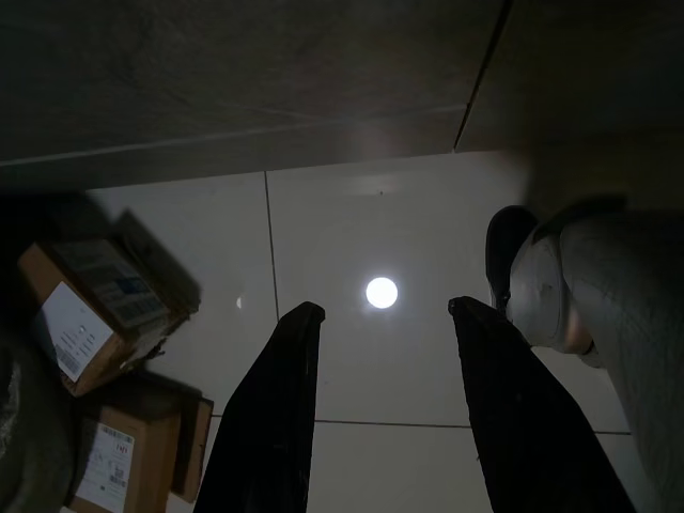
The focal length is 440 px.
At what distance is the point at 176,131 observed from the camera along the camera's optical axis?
326 mm

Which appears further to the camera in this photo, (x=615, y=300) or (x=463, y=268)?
(x=463, y=268)

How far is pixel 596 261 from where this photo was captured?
0.649 ft

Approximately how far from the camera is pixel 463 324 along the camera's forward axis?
3.89 inches

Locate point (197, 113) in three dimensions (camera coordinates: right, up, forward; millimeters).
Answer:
(-97, 93, 282)

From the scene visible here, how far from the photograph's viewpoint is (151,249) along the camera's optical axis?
0.730 metres

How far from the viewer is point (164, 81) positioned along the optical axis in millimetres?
215

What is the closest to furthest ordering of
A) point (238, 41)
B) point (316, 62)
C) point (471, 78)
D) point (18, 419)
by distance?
1. point (238, 41)
2. point (316, 62)
3. point (471, 78)
4. point (18, 419)

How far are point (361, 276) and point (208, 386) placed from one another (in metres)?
0.334

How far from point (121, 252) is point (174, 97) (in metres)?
0.511

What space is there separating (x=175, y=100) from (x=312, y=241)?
1.357 feet

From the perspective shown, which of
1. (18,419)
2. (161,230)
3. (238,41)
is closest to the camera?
(238,41)

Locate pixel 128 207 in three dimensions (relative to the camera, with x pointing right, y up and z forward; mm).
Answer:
(-367, 83, 732)

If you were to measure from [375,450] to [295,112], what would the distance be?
56.1 centimetres

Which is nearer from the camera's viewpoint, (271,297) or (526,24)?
(526,24)

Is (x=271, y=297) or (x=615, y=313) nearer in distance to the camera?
(x=615, y=313)

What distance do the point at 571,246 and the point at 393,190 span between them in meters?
0.403

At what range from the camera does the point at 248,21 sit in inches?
6.07

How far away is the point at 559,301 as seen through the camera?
245 millimetres

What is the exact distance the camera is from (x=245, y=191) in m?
0.672

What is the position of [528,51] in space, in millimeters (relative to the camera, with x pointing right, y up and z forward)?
(88, 99, 209)

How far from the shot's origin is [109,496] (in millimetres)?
678

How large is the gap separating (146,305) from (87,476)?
0.307 meters
